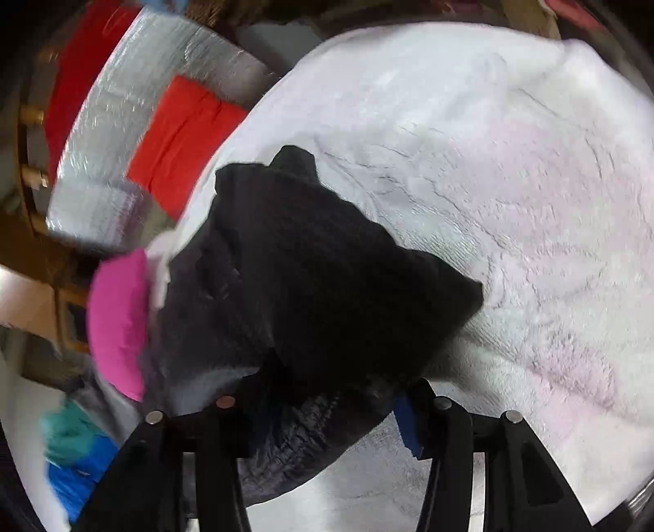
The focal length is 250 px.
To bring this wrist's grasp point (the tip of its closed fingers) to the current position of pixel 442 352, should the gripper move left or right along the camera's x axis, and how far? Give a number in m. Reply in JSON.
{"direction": "right", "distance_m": 0.049}

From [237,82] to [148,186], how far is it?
17.89 inches

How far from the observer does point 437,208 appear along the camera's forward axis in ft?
0.367

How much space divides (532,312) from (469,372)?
0.038m

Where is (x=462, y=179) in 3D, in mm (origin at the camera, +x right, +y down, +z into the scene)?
(65, -53, 104)

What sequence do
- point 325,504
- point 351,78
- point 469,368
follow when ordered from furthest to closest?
point 351,78 → point 325,504 → point 469,368

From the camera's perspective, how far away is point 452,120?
0.111 meters

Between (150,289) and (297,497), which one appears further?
(150,289)

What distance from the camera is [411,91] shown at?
0.448 ft

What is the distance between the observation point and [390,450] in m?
0.110

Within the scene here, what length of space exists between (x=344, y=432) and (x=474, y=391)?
0.059 metres

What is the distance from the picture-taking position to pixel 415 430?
0.069 m

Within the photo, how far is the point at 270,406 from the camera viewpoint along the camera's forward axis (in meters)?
0.090

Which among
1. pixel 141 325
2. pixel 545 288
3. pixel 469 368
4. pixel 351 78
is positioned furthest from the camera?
pixel 141 325

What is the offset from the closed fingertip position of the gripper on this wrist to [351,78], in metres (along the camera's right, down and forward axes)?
(0.021, -0.254, 0.065)

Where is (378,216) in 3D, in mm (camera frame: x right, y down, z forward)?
(28, -41, 140)

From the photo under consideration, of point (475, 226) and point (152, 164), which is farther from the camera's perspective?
point (152, 164)

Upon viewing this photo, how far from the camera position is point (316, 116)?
0.703 ft

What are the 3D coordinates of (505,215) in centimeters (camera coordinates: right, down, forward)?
(7.6, -3.2, 8.7)

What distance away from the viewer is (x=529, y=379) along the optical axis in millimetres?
69

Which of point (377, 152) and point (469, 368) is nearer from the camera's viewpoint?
point (469, 368)

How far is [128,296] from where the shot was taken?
0.419 meters

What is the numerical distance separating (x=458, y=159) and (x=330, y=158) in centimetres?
10.5

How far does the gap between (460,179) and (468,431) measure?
109 mm

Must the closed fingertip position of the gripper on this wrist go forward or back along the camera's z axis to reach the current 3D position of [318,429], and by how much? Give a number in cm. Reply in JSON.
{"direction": "back", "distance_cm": 3.7}

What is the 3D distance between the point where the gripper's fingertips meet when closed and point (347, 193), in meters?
0.105

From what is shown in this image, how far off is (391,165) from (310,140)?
11.3 centimetres
